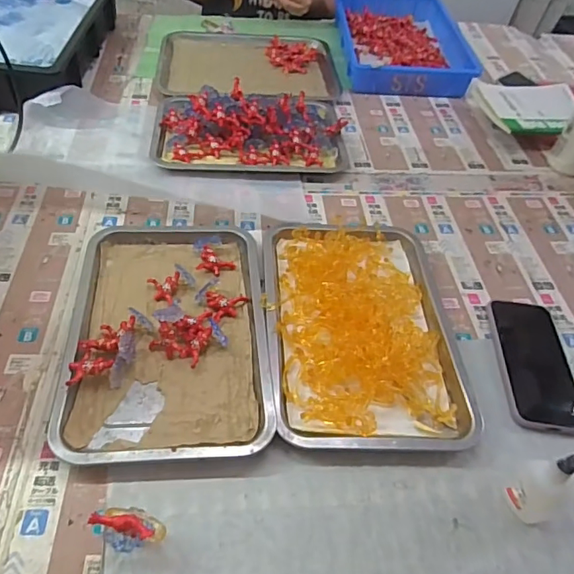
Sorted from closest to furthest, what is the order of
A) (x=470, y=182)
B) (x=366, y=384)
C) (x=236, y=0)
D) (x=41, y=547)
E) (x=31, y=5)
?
(x=41, y=547), (x=366, y=384), (x=470, y=182), (x=31, y=5), (x=236, y=0)

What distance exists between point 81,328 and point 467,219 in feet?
1.849

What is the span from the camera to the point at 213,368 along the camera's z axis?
522 millimetres

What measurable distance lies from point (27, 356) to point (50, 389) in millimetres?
52

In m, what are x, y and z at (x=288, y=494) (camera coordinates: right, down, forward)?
(0.000, 0.188, 0.449)

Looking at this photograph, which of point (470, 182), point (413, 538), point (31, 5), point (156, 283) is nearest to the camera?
point (413, 538)

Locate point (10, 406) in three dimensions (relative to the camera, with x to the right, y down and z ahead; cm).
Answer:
(-27.4, 11.8, 46.4)

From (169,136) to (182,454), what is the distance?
531mm

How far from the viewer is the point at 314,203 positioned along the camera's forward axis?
73.0 centimetres

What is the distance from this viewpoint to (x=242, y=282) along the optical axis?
608mm

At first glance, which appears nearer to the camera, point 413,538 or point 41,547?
point 41,547

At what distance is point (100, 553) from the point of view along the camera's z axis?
0.397 metres

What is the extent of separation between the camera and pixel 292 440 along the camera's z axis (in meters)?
0.464

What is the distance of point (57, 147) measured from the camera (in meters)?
0.740

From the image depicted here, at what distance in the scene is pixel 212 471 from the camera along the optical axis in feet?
1.492

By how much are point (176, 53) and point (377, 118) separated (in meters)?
0.453

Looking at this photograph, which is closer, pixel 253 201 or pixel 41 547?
pixel 41 547

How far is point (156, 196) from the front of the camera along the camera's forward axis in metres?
0.696

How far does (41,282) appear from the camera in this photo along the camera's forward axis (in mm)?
569

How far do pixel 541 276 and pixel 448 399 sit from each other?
262 millimetres

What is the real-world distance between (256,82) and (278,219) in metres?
0.421

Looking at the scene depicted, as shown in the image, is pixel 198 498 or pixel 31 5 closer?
pixel 198 498

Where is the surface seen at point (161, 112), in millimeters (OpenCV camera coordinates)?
(-219, -305, 818)
